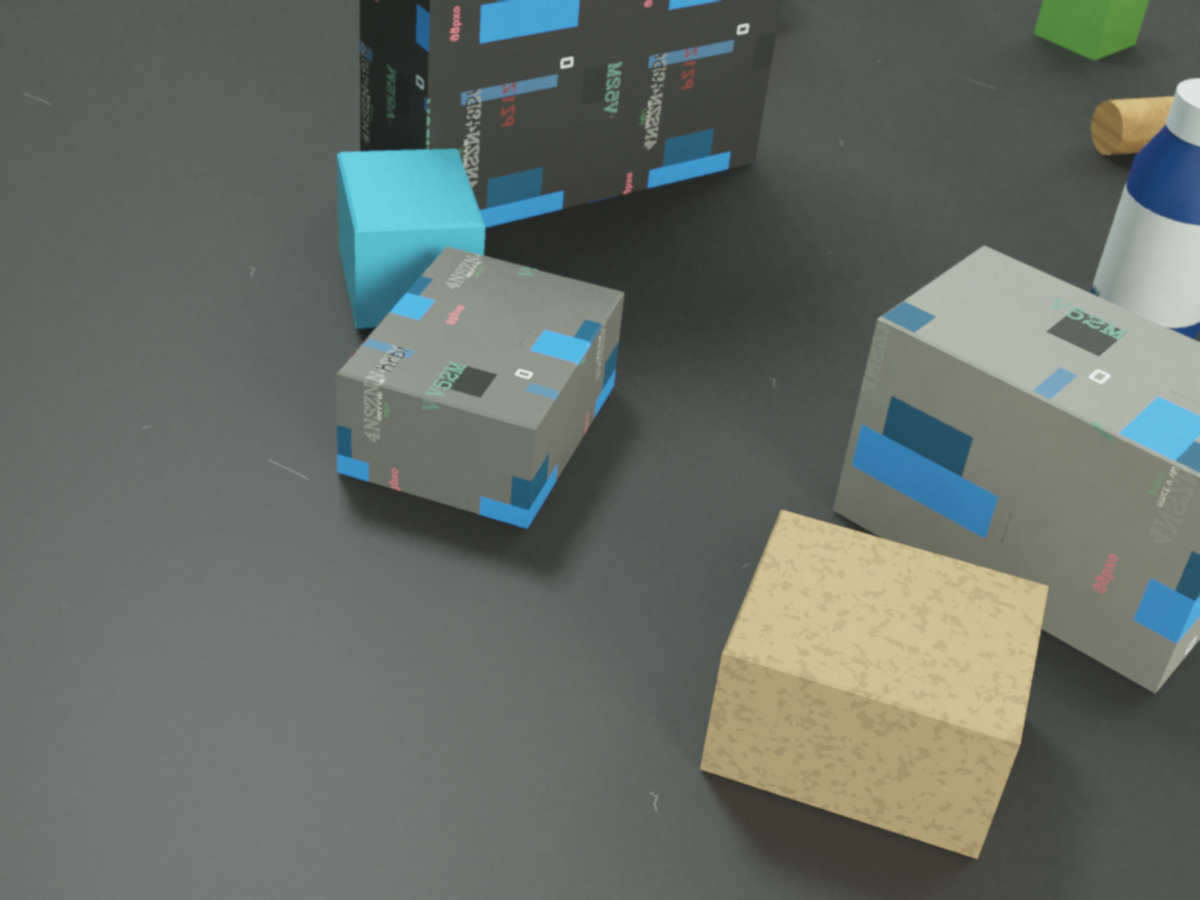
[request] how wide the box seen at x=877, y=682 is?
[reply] About 7.5 cm.
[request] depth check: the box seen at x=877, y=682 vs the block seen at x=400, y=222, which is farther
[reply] The block.
